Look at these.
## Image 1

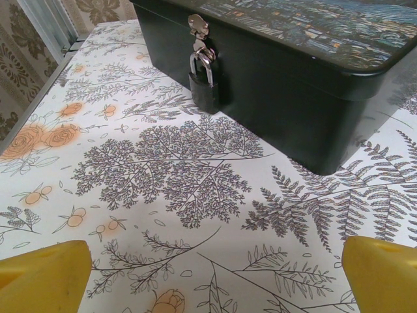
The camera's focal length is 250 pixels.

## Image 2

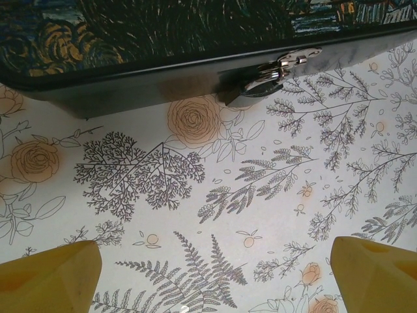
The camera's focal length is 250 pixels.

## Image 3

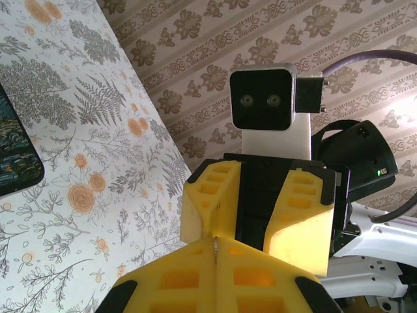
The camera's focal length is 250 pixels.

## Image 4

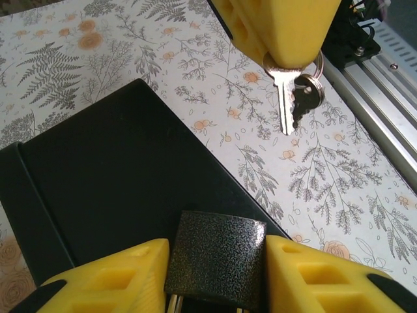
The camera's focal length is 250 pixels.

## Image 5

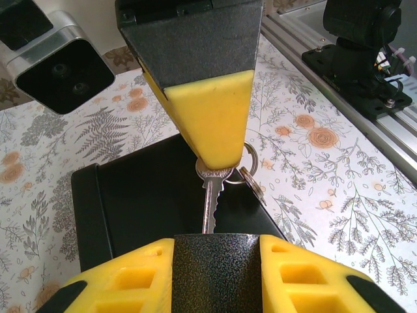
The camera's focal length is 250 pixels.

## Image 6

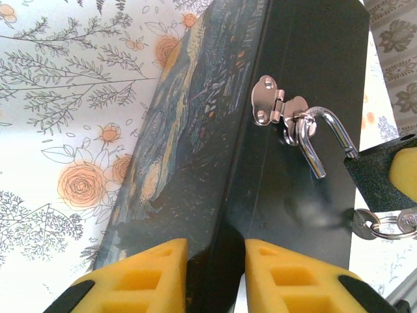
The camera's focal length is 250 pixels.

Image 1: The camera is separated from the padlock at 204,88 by 20.8 cm.
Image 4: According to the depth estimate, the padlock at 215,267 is 8.0 cm from the camera.
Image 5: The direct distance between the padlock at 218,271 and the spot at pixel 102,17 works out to 14.0 cm.
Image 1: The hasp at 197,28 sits 18.4 cm from the camera.
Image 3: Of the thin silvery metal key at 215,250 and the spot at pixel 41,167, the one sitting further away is the spot at pixel 41,167.
